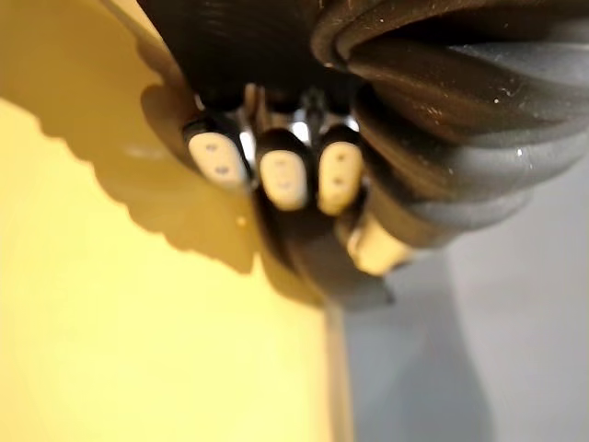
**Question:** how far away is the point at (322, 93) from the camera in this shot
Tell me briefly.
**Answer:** 74 millimetres, roughly.

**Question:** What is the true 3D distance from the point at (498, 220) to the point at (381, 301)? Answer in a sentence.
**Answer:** That's roughly 110 millimetres.

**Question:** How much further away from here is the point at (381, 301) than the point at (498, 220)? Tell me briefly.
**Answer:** 100 millimetres, approximately.

